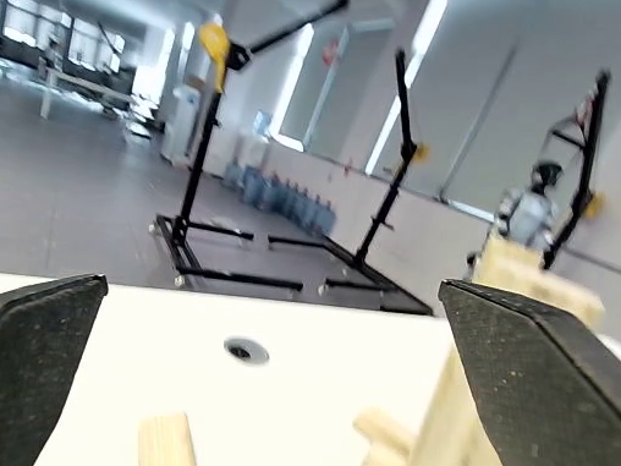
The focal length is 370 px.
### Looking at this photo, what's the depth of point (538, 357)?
Around 6.6 centimeters

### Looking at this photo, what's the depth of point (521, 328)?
Around 7.0 centimeters

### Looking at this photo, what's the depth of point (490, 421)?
Around 7.7 centimeters

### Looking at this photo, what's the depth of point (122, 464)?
Around 24.5 centimeters

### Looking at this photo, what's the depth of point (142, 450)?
Around 24.0 centimeters

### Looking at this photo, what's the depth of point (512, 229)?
Around 195.3 centimeters

